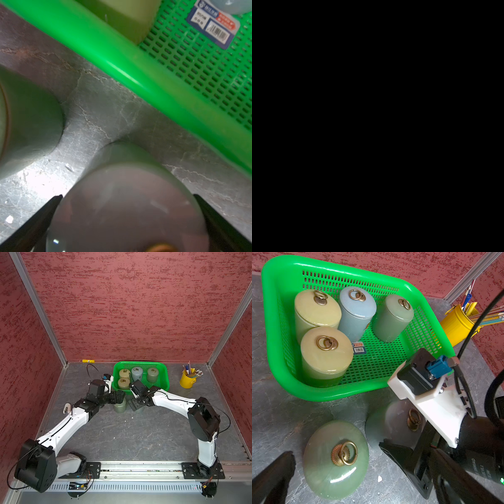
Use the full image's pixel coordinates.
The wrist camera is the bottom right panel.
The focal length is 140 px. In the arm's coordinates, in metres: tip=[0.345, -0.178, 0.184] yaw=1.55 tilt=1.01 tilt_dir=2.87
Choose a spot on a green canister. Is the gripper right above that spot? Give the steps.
Green canister: at (337, 459)
Spot straight below the gripper: (336, 457)
Offset right in the picture ≈ 0.001 m
Offset up in the picture ≈ -0.002 m
Picture right, in the arm's axes = (cos(yaw), sin(yaw)) = (cos(1.55), sin(1.55)) = (0.021, 1.000)
Picture up, in the arm's axes = (-sin(yaw), cos(yaw)) = (-1.000, 0.021)
Move = offset right × picture right + offset up × picture up = 0.001 × (0.021, 1.000) + (-0.002) × (-1.000, 0.021) = (0.002, 0.001) m
Goal = tip + move = (0.345, -0.178) + (0.002, 0.001) = (0.347, -0.177) m
Length of the move = √(0.002² + 0.001²) = 0.002 m
Lined up (within 0.02 m)? 0.002 < 0.02, so yes
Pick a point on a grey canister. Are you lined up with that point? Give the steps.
Grey canister: at (393, 424)
Spot straight below the gripper: (336, 457)
Offset right in the picture ≈ 0.083 m
Offset up in the picture ≈ 0.041 m
Picture right, in the arm's axes = (cos(yaw), sin(yaw)) = (cos(1.55), sin(1.55)) = (0.021, 1.000)
Picture up, in the arm's axes = (-sin(yaw), cos(yaw)) = (-1.000, 0.021)
Move = offset right × picture right + offset up × picture up = 0.083 × (0.021, 1.000) + 0.041 × (-1.000, 0.021) = (-0.039, 0.084) m
Goal = tip + move = (0.345, -0.178) + (-0.039, 0.084) = (0.306, -0.094) m
Length of the move = √((-0.039)² + 0.084²) = 0.093 m
Lined up (within 0.02 m)? 0.093 ≥ 0.02, so no
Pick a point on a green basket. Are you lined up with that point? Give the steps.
Green basket: at (268, 339)
Spot straight below the gripper: (336, 457)
Offset right in the picture ≈ -0.100 m
Offset up in the picture ≈ 0.125 m
Picture right, in the arm's axes = (cos(yaw), sin(yaw)) = (cos(1.55), sin(1.55)) = (0.021, 1.000)
Picture up, in the arm's axes = (-sin(yaw), cos(yaw)) = (-1.000, 0.021)
Move = offset right × picture right + offset up × picture up = -0.100 × (0.021, 1.000) + 0.125 × (-1.000, 0.021) = (-0.127, -0.097) m
Goal = tip + move = (0.345, -0.178) + (-0.127, -0.097) = (0.218, -0.275) m
Length of the move = √((-0.127)² + (-0.097)²) = 0.160 m
Lined up (within 0.02 m)? 0.160 ≥ 0.02, so no
